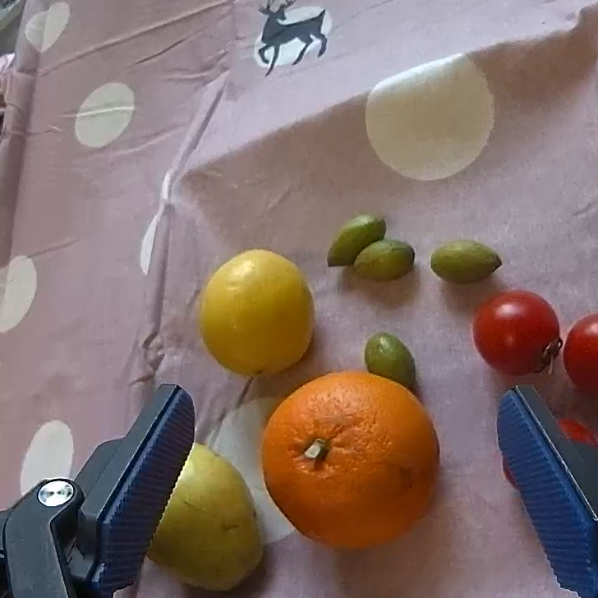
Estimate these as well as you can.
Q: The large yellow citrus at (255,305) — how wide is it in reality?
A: 5.0 cm
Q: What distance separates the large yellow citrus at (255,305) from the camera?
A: 20.6 cm
